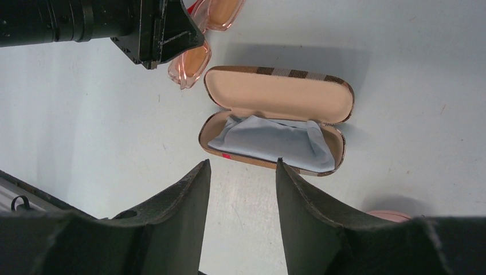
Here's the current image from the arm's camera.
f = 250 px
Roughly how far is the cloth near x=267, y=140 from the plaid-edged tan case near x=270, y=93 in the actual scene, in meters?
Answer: 0.051 m.
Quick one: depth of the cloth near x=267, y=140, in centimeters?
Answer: 27.2 cm.
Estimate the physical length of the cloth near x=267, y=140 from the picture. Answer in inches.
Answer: 4.8 in.
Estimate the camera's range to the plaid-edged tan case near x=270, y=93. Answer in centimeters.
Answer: 26.0 cm.
